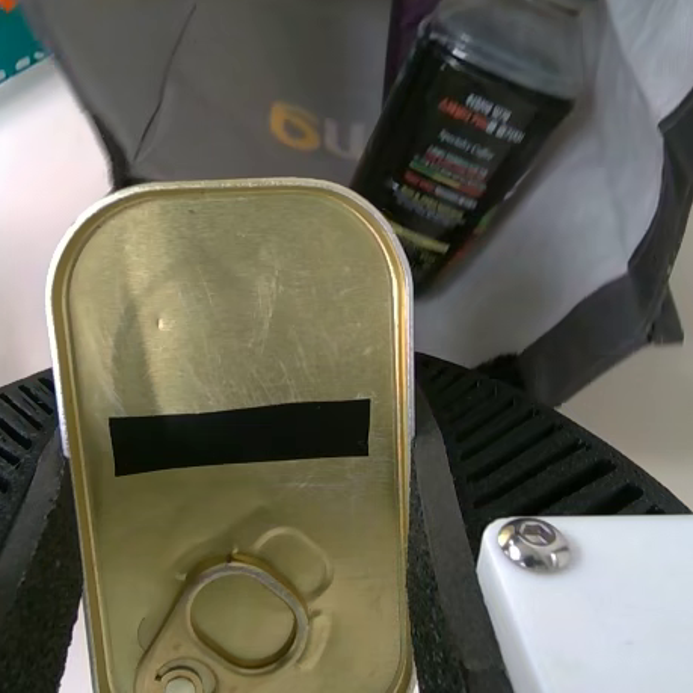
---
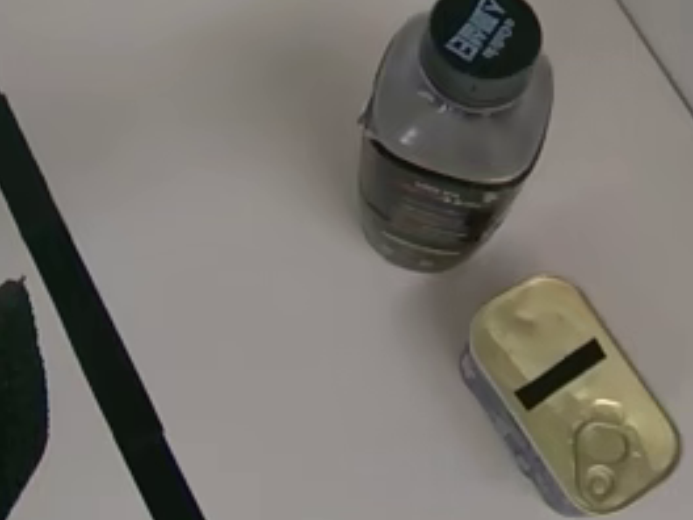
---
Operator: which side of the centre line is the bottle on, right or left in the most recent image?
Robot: right
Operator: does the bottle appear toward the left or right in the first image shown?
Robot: right
